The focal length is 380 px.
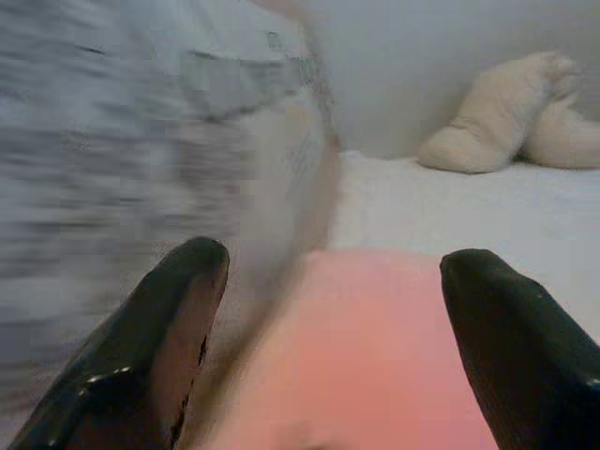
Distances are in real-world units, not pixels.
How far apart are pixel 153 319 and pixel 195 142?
22.6cm

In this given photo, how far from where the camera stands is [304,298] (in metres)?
0.28

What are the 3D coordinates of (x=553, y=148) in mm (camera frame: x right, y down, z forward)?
(627, -197, 961)

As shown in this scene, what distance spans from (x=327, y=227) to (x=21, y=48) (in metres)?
0.57

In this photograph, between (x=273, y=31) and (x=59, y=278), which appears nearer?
(x=59, y=278)

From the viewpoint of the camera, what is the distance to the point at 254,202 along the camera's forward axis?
0.37 meters

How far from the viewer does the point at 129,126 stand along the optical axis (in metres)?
0.20

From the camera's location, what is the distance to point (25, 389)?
128 millimetres

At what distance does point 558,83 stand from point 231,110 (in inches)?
37.47

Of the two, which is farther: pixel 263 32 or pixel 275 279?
pixel 263 32

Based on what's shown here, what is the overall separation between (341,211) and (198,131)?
0.52 metres

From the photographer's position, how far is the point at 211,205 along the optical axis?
0.921ft

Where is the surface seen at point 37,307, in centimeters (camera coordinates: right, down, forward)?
(-9.4, 2.8, 13.6)

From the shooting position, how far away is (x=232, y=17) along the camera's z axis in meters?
0.40

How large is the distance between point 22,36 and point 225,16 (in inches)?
10.41

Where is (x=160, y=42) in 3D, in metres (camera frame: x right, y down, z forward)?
(-0.093, -0.119, 0.248)

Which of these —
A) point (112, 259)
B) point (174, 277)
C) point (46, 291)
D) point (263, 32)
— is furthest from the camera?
point (263, 32)

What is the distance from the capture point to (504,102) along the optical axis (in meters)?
0.96

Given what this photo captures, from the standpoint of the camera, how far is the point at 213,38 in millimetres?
333

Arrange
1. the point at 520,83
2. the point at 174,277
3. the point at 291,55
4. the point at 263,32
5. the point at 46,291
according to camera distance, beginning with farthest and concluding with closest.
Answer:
1. the point at 520,83
2. the point at 291,55
3. the point at 263,32
4. the point at 46,291
5. the point at 174,277

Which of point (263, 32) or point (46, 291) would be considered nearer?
point (46, 291)

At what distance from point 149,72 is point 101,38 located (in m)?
0.04

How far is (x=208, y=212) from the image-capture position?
27.6 cm
